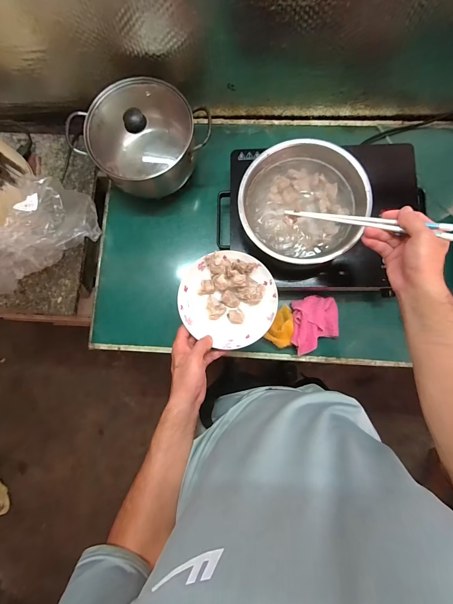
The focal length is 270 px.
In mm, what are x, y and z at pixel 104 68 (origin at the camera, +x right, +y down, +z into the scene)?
(-273, -520, 607)

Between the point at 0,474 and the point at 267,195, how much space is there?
1.956 meters

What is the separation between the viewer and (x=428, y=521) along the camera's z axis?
0.204 metres

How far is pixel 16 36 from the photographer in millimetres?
548

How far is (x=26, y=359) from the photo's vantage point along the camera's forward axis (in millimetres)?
1556

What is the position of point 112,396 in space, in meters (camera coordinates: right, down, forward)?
(-0.639, 0.533, 1.532)

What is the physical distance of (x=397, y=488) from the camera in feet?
0.775

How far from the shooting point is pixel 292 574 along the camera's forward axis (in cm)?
18.0

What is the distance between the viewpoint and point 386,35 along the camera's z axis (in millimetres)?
502

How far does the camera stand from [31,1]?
48.3 cm

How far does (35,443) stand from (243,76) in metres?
1.904

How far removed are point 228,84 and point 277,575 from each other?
813mm

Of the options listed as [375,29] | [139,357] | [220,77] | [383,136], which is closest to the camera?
[375,29]

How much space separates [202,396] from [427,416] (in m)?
0.312

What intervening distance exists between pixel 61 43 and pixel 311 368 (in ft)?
4.840

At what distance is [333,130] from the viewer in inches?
27.26

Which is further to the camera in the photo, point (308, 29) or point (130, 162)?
point (130, 162)

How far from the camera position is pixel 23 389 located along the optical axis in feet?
5.137

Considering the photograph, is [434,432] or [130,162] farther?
[130,162]

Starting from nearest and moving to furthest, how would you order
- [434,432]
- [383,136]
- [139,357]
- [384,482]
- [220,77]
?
[384,482], [434,432], [220,77], [383,136], [139,357]

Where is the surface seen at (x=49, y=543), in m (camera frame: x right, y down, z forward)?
(-0.955, 1.302, 1.469)

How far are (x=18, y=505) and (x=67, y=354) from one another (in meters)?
0.836

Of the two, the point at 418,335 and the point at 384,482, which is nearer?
the point at 384,482
